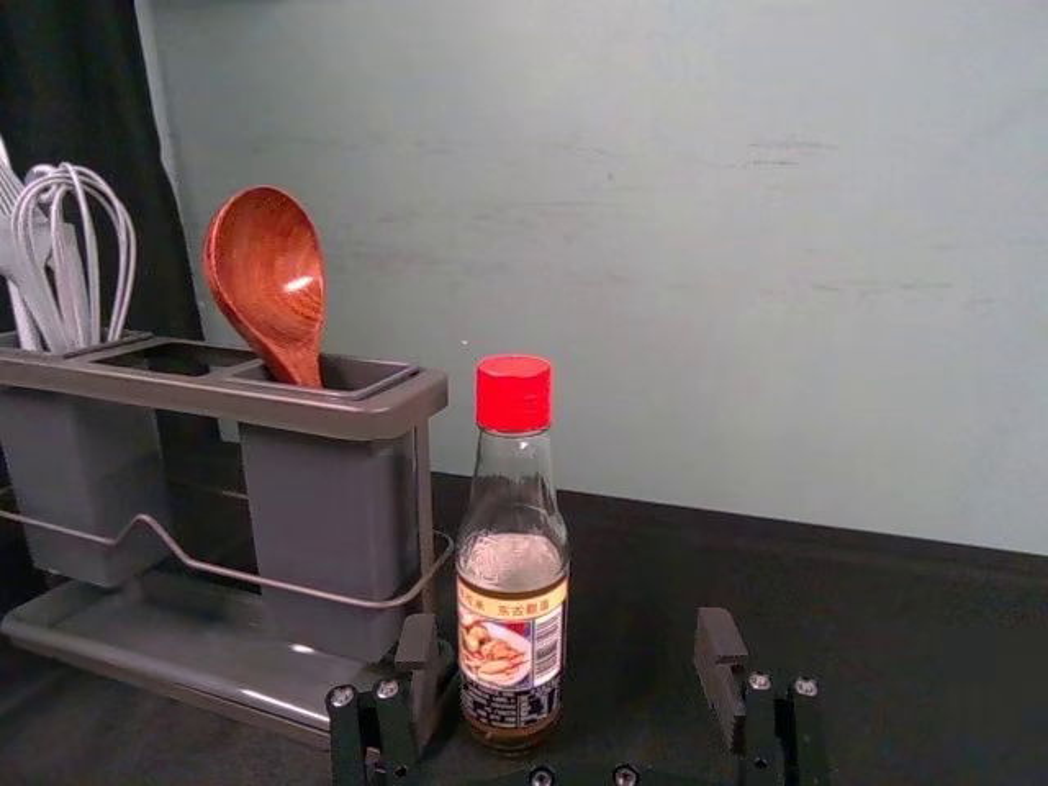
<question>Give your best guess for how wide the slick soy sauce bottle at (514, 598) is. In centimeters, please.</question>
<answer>I'd put it at 4.3 centimeters.</answer>
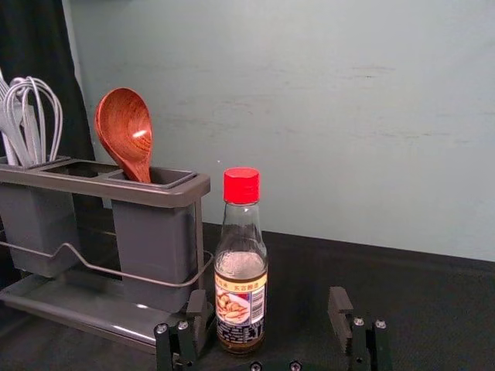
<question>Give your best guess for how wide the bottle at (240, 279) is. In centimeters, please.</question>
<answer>I'd put it at 4.4 centimeters.</answer>
